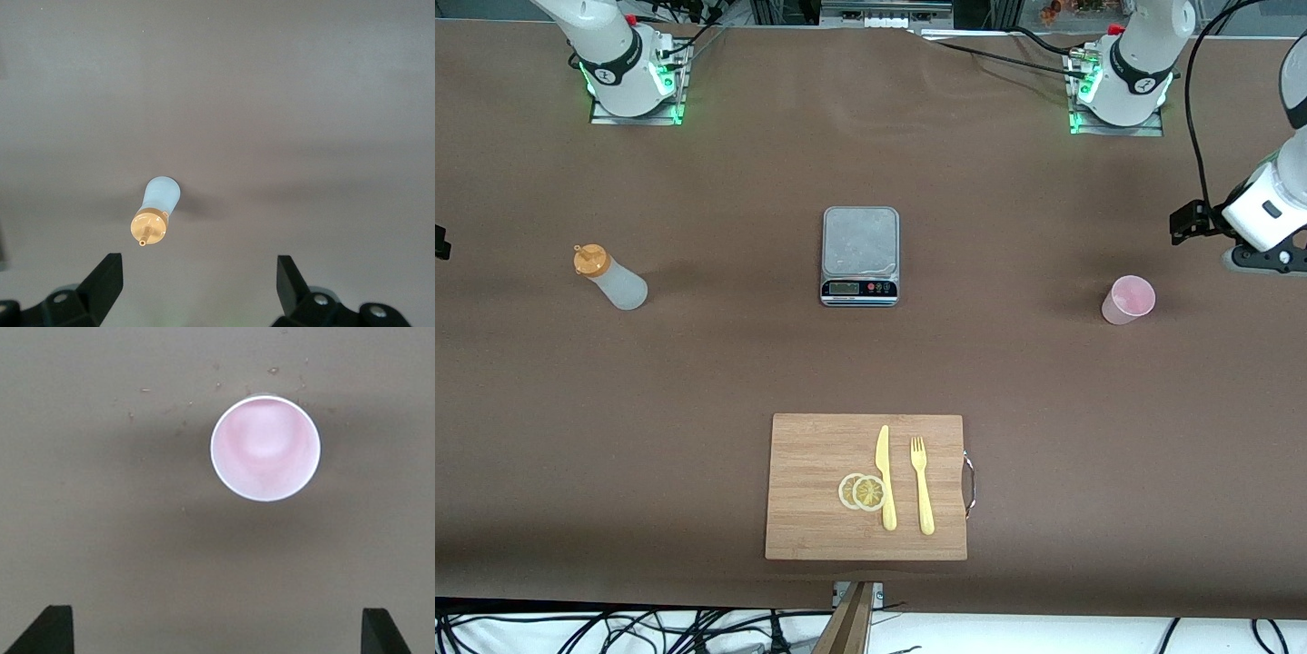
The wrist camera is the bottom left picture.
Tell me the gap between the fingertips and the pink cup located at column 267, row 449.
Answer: 25.7 cm
